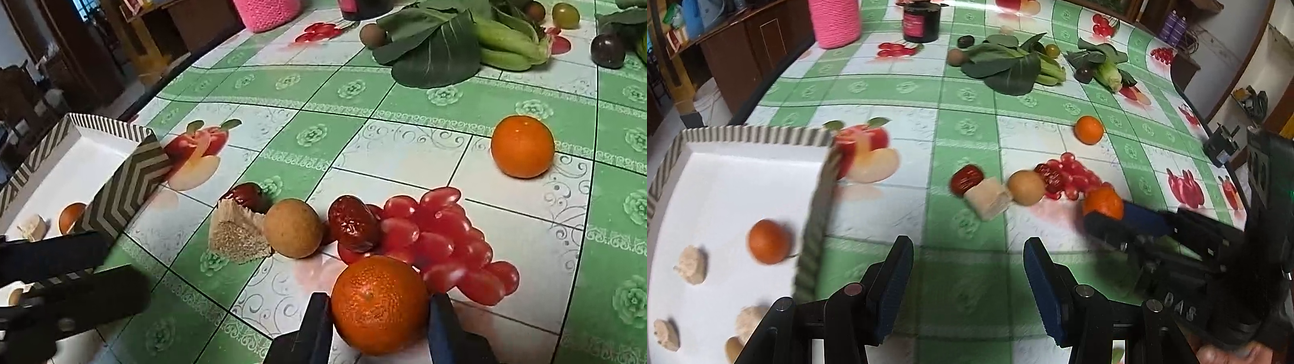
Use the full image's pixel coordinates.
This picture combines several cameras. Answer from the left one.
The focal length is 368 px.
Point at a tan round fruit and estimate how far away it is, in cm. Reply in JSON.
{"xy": [293, 228], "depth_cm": 15.5}
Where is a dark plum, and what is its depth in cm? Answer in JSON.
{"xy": [609, 49], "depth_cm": 20.3}
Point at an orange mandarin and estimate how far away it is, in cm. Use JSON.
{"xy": [380, 305], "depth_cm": 10.6}
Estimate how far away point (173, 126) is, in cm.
29.8
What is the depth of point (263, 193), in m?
0.204
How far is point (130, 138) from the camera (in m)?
0.253
